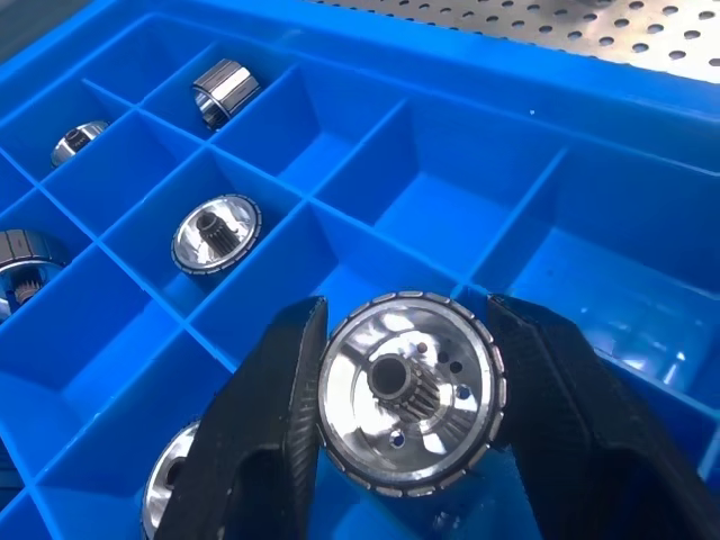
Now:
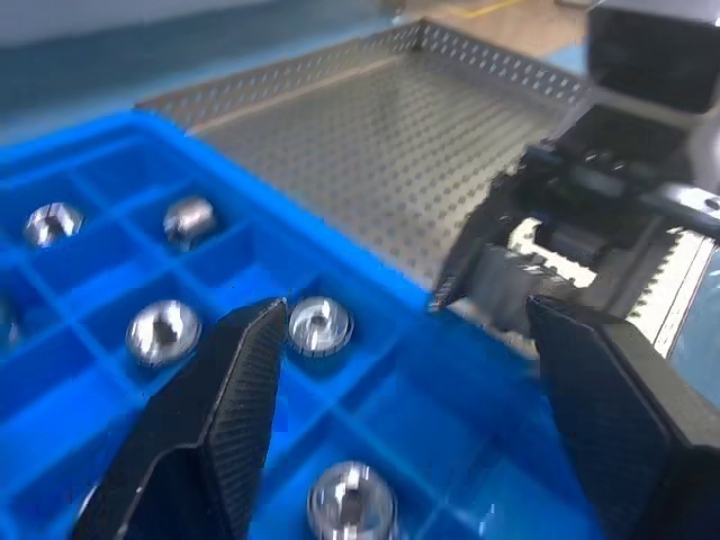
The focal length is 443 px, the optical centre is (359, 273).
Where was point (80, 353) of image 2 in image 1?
[129, 281]
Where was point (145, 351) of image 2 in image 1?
[197, 260]
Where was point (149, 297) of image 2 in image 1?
[191, 194]
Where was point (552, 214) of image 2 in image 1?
out of view
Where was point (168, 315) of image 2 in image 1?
[215, 210]
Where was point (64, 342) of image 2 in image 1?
[103, 270]
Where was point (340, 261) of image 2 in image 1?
[432, 67]
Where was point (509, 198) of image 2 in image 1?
out of view
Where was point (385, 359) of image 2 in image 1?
[535, 200]
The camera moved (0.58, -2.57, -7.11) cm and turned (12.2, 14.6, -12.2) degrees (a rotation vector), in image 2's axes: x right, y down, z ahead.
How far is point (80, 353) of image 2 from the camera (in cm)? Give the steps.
Match in image 1: (129, 281)
Lens distortion: small
Without the rotation = (129, 281) rotated by (-12.2, -14.6, 12.2) degrees = (-52, 314)
Disparity in x = -52 - 80 = -132 px
Pixels from centre = -52 - 359 = -411 px
Depth = (focal length * move right - pixels from centre * move ahead) / disparity = (443 * 0.58 - (-411) * (-7.11)) / (-132) = (256.94 - 2922.21) / (-132) = -2665.27 / (-132) = 20.2 cm
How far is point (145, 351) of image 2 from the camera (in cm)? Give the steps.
Match in image 1: (197, 260)
Lens distortion: small
Without the rotation = (197, 260) rotated by (-12.2, -14.6, 12.2) degrees = (48, 307)
Disparity in x = 48 - 145 = -97 px
Pixels from centre = 48 - 359 = -311 px
Depth = (focal length * move right - pixels from centre * move ahead) / disparity = (443 * 0.58 - (-311) * (-7.11)) / (-97) = (256.94 - 2211.21) / (-97) = -1954.27 / (-97) = 20.1 cm
